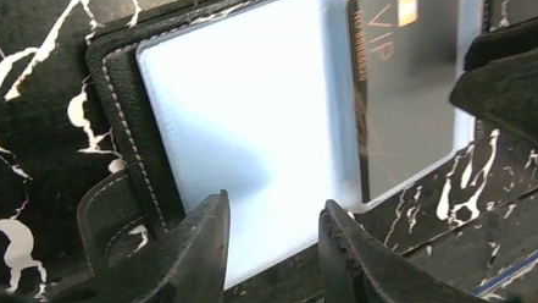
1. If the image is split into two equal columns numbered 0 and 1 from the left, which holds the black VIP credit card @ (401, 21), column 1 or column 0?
Column 1.
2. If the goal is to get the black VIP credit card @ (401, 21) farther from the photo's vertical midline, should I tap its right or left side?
Left.
